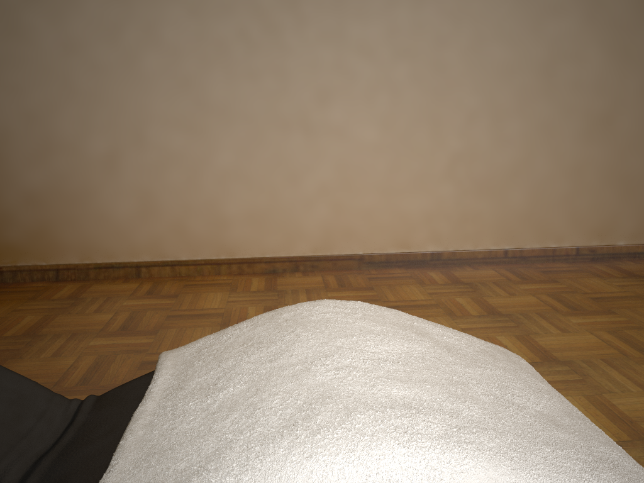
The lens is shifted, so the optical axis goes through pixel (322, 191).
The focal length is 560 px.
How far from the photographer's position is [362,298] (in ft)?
9.31

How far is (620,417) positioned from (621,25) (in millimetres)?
2586

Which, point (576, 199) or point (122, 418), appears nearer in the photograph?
point (122, 418)

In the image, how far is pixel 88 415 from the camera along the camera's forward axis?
1.06m

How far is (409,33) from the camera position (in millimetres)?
3276

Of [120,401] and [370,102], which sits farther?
[370,102]

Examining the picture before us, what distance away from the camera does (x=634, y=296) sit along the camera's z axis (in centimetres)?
281

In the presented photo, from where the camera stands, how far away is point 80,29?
311 cm

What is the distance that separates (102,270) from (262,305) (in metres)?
1.13

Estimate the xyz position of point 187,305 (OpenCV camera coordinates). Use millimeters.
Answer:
(-672, 567, 2768)

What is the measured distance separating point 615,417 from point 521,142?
2.04 m

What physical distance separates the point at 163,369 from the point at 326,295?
1.90m

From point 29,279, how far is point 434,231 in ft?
7.93

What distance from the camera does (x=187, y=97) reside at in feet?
10.5

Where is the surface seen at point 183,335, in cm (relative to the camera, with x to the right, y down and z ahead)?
(-59, 61, 237)

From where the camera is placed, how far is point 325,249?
11.1 ft

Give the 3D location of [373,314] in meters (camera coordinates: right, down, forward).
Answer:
(0.10, 0.25, 1.11)

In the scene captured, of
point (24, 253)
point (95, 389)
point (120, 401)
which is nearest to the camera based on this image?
point (120, 401)

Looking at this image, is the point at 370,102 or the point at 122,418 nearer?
the point at 122,418

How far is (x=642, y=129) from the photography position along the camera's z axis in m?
3.48

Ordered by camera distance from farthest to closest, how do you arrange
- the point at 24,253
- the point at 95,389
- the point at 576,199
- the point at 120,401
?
the point at 576,199
the point at 24,253
the point at 95,389
the point at 120,401

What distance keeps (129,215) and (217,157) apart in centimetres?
62

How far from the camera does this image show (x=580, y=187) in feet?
11.4
